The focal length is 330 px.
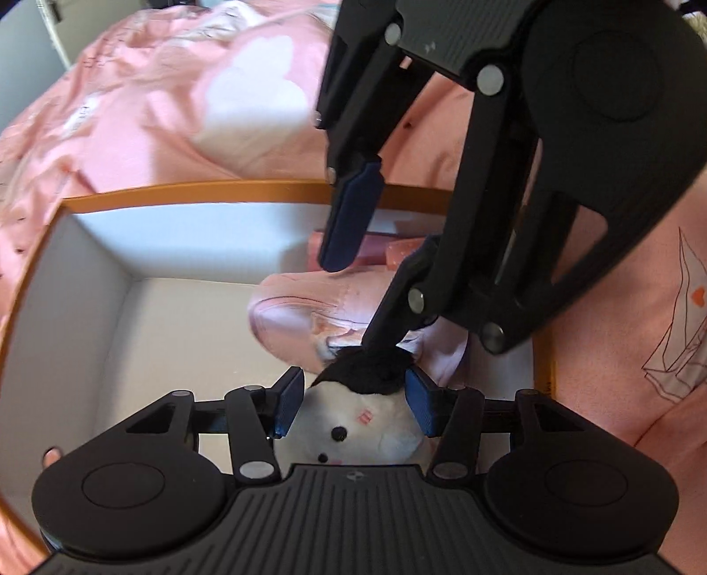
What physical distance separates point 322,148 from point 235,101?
0.303ft

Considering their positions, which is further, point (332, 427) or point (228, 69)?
point (228, 69)

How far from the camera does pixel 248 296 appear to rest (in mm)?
245

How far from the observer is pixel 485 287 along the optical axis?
87 mm

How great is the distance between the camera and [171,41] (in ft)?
1.089

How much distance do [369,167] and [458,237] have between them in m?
0.052

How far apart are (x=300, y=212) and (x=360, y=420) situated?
110mm

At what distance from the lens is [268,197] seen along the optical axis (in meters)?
0.162

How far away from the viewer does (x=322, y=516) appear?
0.153 feet

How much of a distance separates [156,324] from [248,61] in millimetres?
243

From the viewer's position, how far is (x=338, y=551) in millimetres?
39

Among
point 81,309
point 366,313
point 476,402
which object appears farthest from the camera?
point 81,309

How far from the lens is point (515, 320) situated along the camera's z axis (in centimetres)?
7.4

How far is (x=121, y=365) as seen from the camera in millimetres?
216

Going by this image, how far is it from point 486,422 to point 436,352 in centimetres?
6.3

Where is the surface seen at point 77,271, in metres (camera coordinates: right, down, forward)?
(-0.210, -0.018, 0.180)

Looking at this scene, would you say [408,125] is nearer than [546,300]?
No

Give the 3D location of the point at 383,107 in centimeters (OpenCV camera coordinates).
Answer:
(0.9, -6.4, 9.9)

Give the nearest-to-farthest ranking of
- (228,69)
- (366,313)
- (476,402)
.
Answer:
(476,402) → (366,313) → (228,69)

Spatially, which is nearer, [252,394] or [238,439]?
[238,439]

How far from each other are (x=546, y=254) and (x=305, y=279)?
0.420 feet

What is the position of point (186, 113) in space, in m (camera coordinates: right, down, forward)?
(-0.162, -0.172, 0.246)

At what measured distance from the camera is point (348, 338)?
0.518ft
